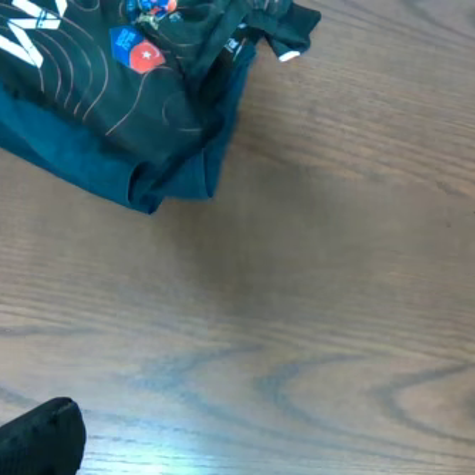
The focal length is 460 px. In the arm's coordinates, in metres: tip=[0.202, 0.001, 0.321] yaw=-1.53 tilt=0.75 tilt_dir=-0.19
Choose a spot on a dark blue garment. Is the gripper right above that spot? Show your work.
Dark blue garment: at (50, 141)
Spot straight below the gripper: (219, 390)
Error right in the picture ≈ -0.153 m
Error up in the picture ≈ 0.195 m
Picture right, in the arm's axes = (cos(yaw), sin(yaw)) = (cos(-1.53), sin(-1.53)) = (0.041, -0.999)
Picture up, in the arm's axes = (-sin(yaw), cos(yaw)) = (0.999, 0.041)
Move = error right · picture right + error up · picture up = -0.153 · (0.041, -0.999) + 0.195 · (0.999, 0.041) = (0.189, 0.161) m
Target = tip + move = (0.202, 0.001) + (0.189, 0.161) = (0.391, 0.162) m
Length of the move = √(0.189² + 0.161²) = 0.248 m
Lined up (within 0.02 m)? 0.248 ≥ 0.02, so no
